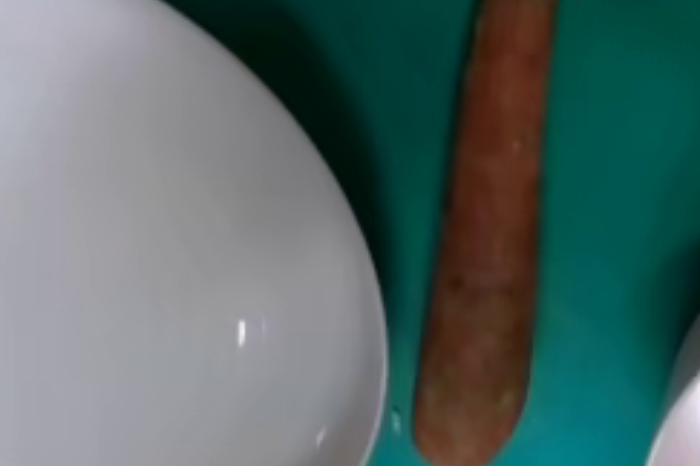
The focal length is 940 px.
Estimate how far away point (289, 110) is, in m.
0.219
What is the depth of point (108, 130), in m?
0.225
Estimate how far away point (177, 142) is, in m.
0.223
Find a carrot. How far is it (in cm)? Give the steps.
Pixel: (482, 312)
Edge pixels: (448, 184), (536, 196)
Apparent size = √((536 − 448)² + (196 − 184)²) = 89 px
Actual size ≈ 2.0 cm
Depth = focal length × actual size ÷ apparent size = 940 × 2.0 ÷ 89 = 21.1 cm
